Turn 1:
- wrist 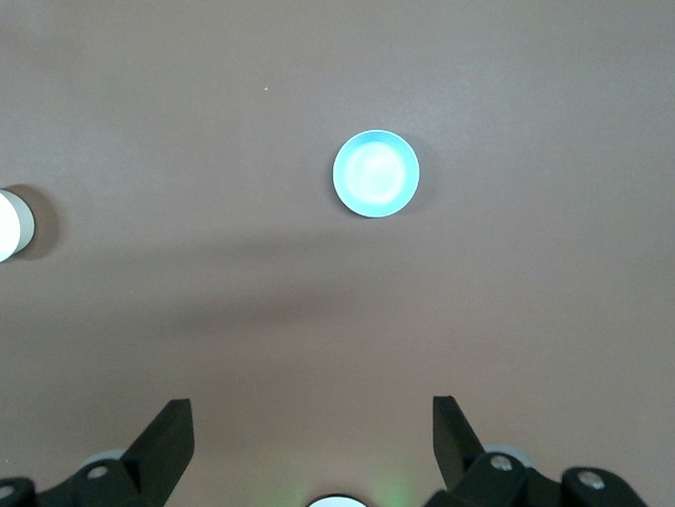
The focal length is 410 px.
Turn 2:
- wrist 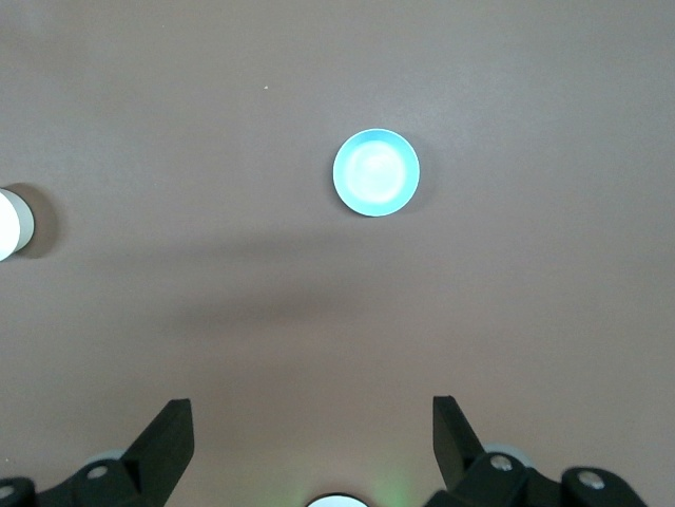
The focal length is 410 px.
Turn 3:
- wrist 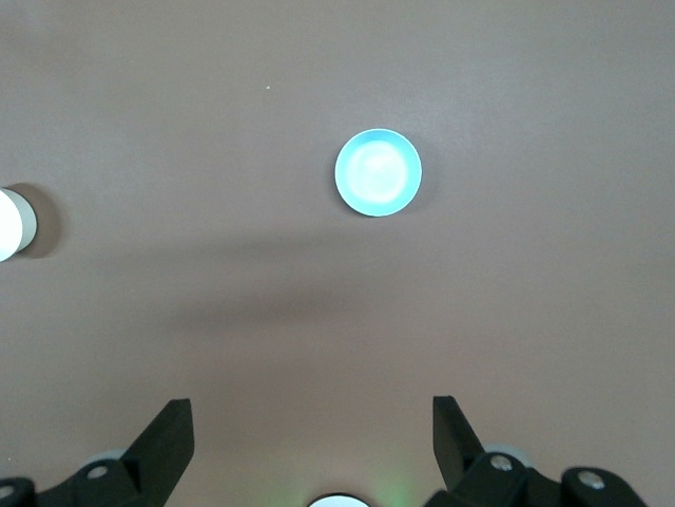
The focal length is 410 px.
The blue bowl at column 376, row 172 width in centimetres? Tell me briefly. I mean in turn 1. Maybe 12.5 centimetres.
